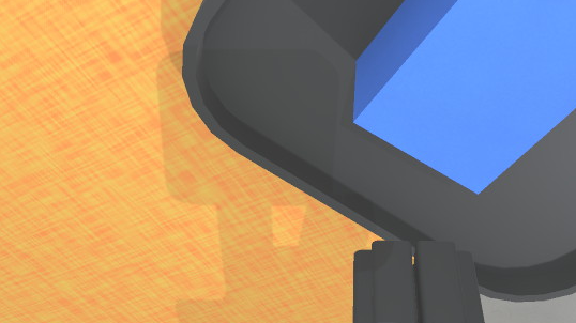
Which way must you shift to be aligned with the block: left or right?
Right.

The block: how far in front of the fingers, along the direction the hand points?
7.0 centimeters.

